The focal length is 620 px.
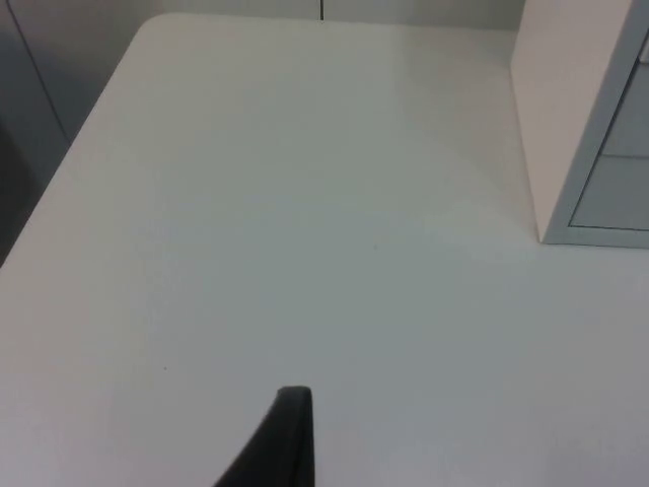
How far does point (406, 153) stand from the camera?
23.25 inches

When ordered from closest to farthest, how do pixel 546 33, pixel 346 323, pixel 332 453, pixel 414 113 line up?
pixel 332 453, pixel 346 323, pixel 546 33, pixel 414 113

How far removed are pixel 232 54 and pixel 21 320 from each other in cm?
38.0

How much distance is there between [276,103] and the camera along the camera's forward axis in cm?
64.1

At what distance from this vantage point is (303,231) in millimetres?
524

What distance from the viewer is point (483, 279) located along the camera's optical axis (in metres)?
0.49

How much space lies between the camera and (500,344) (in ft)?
1.49

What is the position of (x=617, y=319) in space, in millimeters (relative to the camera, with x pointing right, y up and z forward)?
(215, -48, 467)

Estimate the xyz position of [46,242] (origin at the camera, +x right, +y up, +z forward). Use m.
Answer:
(-0.233, 0.010, 0.517)

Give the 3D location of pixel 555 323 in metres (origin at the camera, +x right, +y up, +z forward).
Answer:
(0.168, -0.051, 0.465)

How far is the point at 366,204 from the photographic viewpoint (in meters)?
0.55

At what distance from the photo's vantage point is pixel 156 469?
39.2 centimetres

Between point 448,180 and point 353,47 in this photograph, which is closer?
point 448,180

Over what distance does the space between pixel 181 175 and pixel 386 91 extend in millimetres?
235

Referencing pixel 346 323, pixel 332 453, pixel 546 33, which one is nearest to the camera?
pixel 332 453

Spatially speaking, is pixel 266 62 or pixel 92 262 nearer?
pixel 92 262

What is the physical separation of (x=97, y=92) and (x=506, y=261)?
0.63m

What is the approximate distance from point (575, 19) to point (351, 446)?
34.0 centimetres

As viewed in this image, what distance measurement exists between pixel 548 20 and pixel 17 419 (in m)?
0.51

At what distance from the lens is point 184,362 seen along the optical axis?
442 mm

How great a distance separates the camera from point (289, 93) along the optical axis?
652 millimetres

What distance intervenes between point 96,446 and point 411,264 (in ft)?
0.86

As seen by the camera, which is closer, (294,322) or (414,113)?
(294,322)
